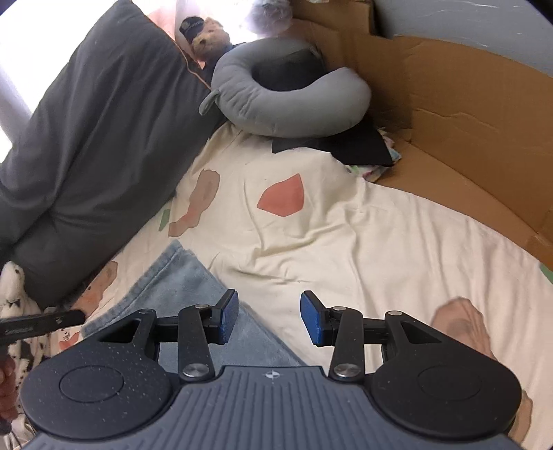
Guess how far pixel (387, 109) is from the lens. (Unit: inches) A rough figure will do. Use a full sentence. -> The estimated depth of pixel (387, 109) from the camera is 17 inches.
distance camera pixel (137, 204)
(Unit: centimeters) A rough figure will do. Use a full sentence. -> Along the camera's viewing axis, pixel (137, 204) is 49 centimeters out.
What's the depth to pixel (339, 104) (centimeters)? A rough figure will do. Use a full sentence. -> From where the picture was taken, pixel (339, 104) is about 36 centimeters away.
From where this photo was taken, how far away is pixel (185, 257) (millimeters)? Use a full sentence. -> Pixel (185, 257) appears at a camera distance of 304 millimeters.
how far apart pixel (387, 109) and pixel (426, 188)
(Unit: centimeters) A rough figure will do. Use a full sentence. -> The direct distance between pixel (387, 109) and pixel (426, 188) works out to 18 centimeters.
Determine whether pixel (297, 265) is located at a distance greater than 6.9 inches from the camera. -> Yes
